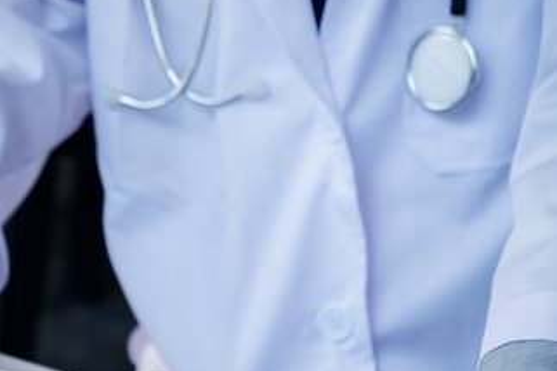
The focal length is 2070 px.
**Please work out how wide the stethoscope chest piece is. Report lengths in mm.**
44 mm

